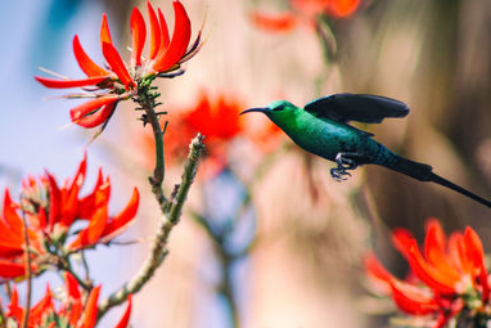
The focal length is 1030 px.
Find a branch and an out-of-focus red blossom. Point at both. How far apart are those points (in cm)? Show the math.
Branch: pixel (162, 230), depth ≈ 87.0 cm
Out-of-focus red blossom: pixel (48, 223), depth ≈ 95.1 cm
Offset in the image plane ≈ 11.3 cm
Depth offset = 95.1 - 87.0 = 8.1 cm
Straight-line distance = √(offset in the image plane² + depth offset²) = √(11.3² + 8.1²) = 13.9 cm
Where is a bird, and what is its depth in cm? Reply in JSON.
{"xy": [348, 139], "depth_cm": 72.8}
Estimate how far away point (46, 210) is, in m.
0.958
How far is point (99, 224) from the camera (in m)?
0.921
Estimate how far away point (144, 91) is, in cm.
77.0
